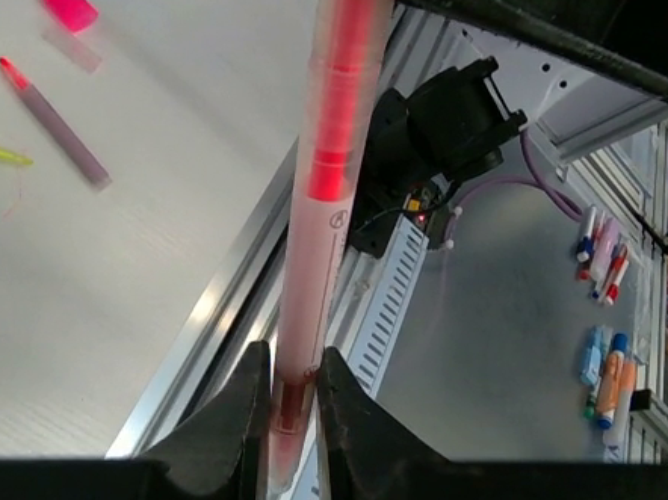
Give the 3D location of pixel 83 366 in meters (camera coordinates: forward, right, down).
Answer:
(0.355, -0.155, 0.072)

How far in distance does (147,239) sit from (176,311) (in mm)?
55

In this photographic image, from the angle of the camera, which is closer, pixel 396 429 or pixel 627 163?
pixel 396 429

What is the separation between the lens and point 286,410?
5.00 inches

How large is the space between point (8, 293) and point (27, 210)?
5.6 cm

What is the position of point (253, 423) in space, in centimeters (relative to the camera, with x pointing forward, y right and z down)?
(9.2, -1.3, 2.8)

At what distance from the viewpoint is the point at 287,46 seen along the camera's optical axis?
22.37 inches

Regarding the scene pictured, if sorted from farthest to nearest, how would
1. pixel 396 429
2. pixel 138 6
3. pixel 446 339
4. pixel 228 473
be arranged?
1. pixel 446 339
2. pixel 138 6
3. pixel 396 429
4. pixel 228 473

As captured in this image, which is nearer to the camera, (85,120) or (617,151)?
(85,120)

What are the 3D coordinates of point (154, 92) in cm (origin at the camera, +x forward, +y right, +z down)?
(45.4, -13.9, -12.1)

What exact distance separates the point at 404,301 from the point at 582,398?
0.965 feet

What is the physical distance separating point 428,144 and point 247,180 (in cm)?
16.5

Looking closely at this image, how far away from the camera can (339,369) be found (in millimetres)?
118

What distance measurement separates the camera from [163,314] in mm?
400

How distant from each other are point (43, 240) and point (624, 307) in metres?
0.76

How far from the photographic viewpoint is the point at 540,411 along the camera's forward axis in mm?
636

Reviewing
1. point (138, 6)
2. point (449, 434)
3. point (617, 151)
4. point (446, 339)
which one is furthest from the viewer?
point (617, 151)

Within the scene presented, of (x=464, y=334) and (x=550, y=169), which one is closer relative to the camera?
(x=464, y=334)

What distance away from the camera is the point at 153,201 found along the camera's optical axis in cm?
42.3

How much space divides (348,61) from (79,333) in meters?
0.33

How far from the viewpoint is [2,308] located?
33.6cm

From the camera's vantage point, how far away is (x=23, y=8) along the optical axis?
0.41 m

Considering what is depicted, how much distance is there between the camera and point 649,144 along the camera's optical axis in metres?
1.09
